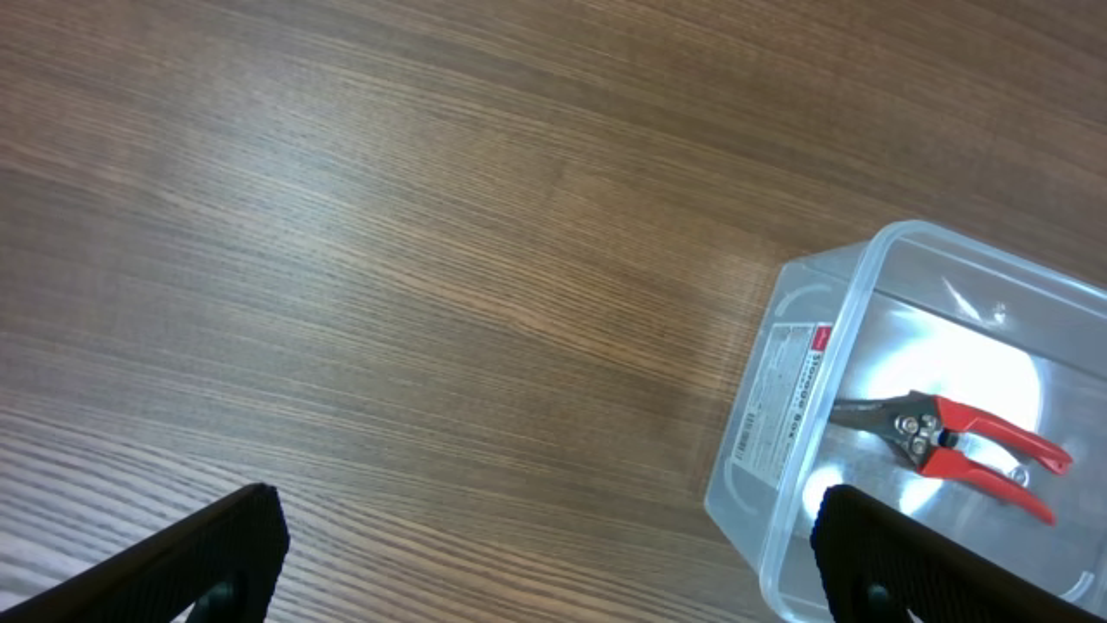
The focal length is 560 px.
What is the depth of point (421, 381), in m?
0.315
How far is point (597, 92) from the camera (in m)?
0.325
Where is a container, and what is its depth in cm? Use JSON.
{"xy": [912, 310], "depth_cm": 35.3}
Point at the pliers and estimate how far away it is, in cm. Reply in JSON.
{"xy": [921, 421], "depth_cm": 34.2}
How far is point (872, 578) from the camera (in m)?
0.079
